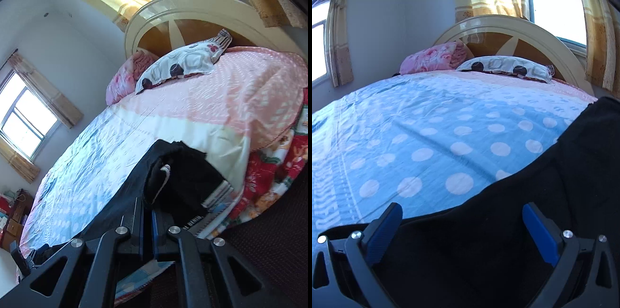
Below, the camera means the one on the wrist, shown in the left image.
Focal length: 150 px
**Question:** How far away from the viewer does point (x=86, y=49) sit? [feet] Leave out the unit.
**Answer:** 5.8

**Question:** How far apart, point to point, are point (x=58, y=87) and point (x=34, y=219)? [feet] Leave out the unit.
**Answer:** 6.7

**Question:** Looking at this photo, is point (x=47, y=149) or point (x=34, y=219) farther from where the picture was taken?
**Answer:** point (x=47, y=149)

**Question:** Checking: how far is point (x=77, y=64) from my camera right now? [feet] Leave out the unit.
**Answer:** 5.9

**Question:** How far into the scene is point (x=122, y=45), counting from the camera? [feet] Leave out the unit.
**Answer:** 4.1

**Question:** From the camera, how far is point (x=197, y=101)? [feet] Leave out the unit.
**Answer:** 1.0

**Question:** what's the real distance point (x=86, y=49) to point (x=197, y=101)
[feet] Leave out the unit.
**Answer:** 8.2

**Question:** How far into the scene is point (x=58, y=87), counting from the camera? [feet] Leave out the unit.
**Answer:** 5.9

